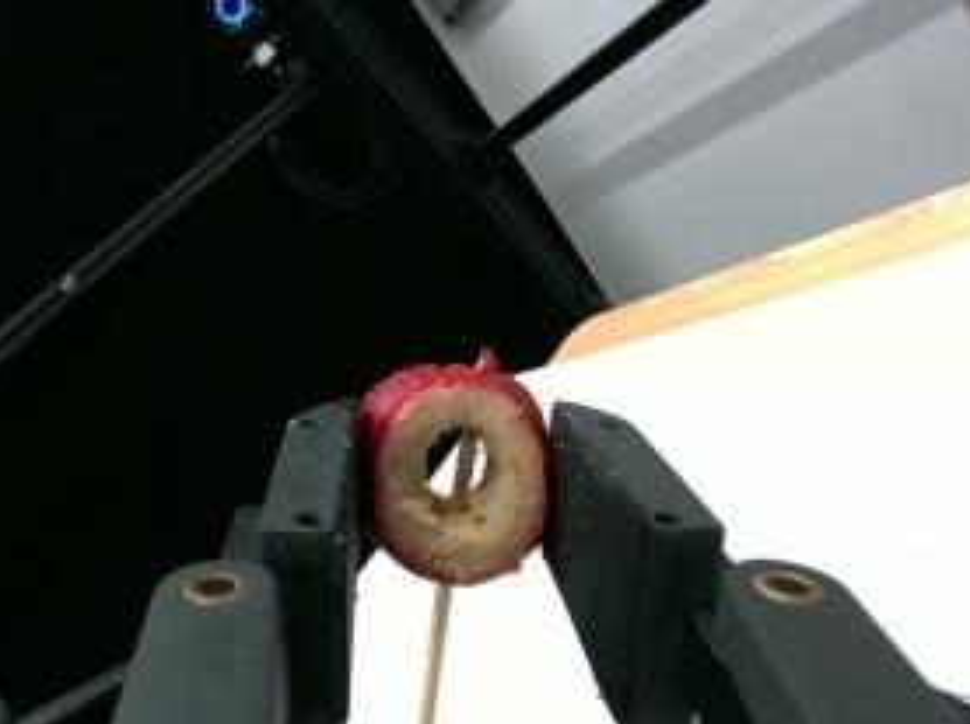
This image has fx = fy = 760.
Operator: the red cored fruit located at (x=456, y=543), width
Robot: 22 mm.
